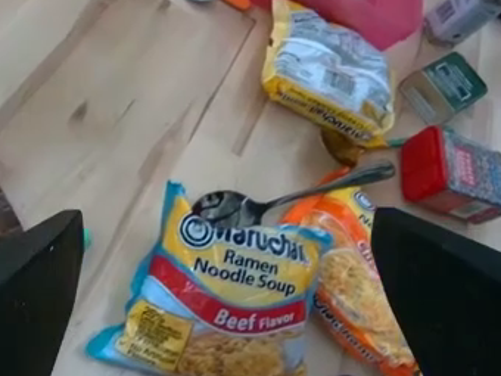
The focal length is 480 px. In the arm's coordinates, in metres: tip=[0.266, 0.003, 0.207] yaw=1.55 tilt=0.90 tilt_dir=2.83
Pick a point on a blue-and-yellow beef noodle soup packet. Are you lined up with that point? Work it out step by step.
Blue-and-yellow beef noodle soup packet: at (218, 280)
Going straight down, the gripper lands at: (81, 336)
Gap right in the picture ≈ 0.067 m
Gap up in the picture ≈ 0.027 m
Picture right, in the arm's axes = (cos(yaw), sin(yaw)) = (cos(1.55), sin(1.55)) = (0.021, 1.000)
Picture up, in the arm's axes = (-sin(yaw), cos(yaw)) = (-1.000, 0.021)
Move = gap right · picture right + gap up · picture up = 0.067 · (0.021, 1.000) + 0.027 · (-1.000, 0.021) = (-0.026, 0.068) m
Target = tip + move = (0.266, 0.003) + (-0.026, 0.068) = (0.240, 0.071) m
Distance to move = √((-0.026)² + 0.068²) = 0.073 m
Lined up (within 0.02 m)? 0.073 ≥ 0.02, so no
